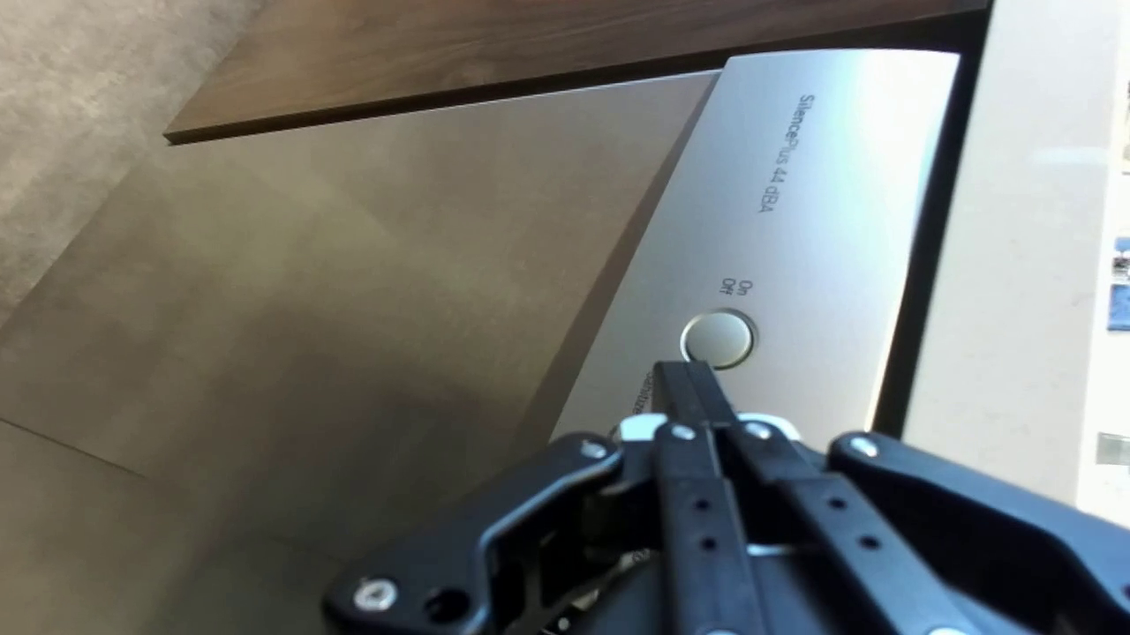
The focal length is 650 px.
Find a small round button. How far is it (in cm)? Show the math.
Pixel: (719, 332)
Edges: (682, 339), (754, 339)
Apparent size = 754 − 682 = 72 px
Actual size ≈ 2.3 cm
Distance = focal length × actual size ÷ apparent size = 650 × 2.3 ÷ 72 = 20.8 cm
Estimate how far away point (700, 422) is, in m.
0.133
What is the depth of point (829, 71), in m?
0.248
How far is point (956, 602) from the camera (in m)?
0.075
